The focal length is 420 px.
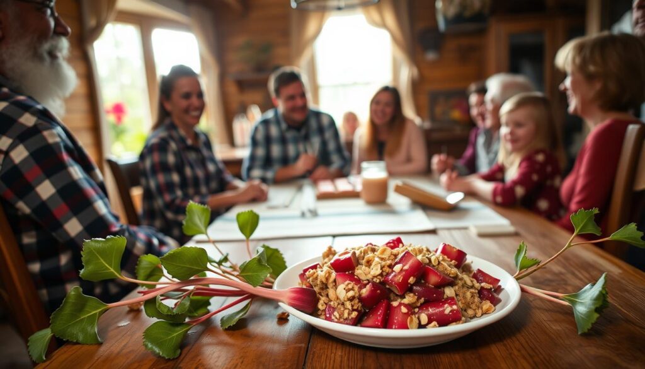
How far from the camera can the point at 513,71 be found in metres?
3.86

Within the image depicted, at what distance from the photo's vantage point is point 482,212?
50.3 inches

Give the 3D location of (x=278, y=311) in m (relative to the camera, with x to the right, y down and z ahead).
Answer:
(-0.07, 0.20, 0.68)

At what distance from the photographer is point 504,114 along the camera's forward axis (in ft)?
5.45

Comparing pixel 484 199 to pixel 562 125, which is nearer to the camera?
pixel 484 199

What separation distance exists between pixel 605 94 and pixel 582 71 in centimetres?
10

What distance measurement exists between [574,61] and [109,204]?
1.41 m

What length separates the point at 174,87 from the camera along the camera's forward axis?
6.13 feet

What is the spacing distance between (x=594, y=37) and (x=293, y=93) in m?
1.43

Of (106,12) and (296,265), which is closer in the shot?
(296,265)

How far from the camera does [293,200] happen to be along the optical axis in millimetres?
1614

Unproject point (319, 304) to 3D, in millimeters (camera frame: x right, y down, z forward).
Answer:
(-5, 167, 592)

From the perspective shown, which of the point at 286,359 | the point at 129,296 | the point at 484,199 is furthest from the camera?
the point at 484,199

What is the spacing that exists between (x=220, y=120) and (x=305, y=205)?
127 inches

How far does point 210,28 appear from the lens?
4.33 m

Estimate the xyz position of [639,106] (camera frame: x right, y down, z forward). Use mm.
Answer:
(983, -243, 1318)

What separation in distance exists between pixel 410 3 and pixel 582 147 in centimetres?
337

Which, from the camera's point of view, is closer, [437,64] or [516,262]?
[516,262]

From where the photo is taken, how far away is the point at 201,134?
2.12 metres

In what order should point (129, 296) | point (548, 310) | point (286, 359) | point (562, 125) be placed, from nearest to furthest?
1. point (286, 359)
2. point (548, 310)
3. point (129, 296)
4. point (562, 125)

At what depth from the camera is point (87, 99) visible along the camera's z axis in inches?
127

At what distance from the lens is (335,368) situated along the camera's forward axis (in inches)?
20.0

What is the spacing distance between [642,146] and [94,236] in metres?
1.36
